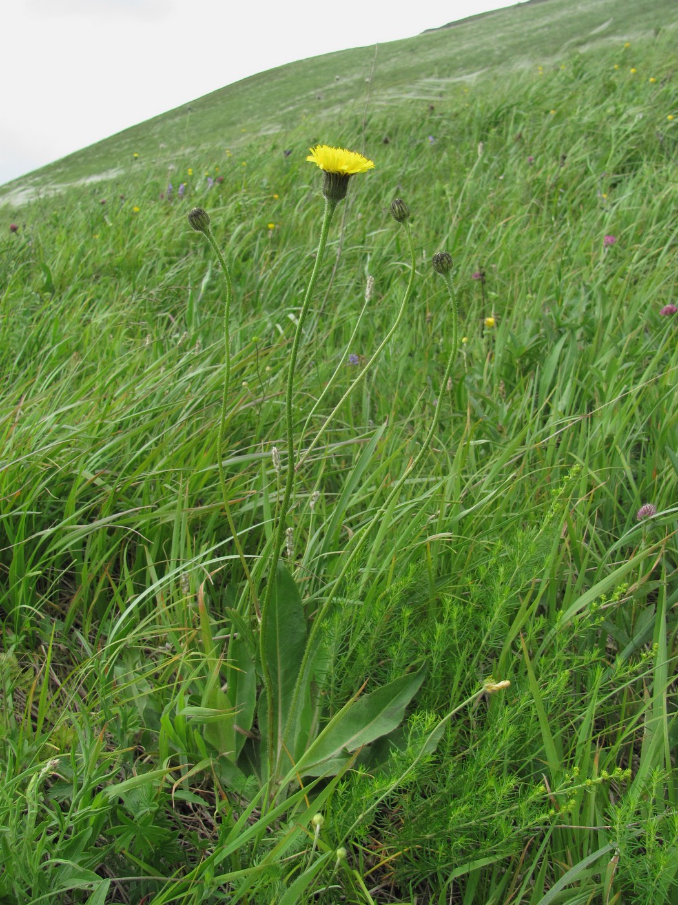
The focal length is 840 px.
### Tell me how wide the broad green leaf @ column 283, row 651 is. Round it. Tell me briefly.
Best guess: 0.03 meters.

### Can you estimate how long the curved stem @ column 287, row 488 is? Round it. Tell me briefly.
Roughly 0.43 meters at its longest.

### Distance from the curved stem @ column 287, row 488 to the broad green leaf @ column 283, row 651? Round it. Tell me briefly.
0.16 meters

